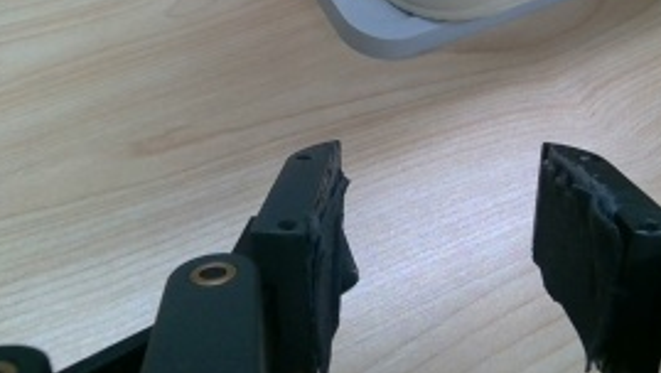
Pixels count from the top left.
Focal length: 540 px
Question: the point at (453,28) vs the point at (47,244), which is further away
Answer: point at (453,28)

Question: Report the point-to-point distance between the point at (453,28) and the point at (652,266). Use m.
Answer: 0.161

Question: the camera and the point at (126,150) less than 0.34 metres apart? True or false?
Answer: true

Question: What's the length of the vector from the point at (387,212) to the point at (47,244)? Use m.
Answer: 0.109

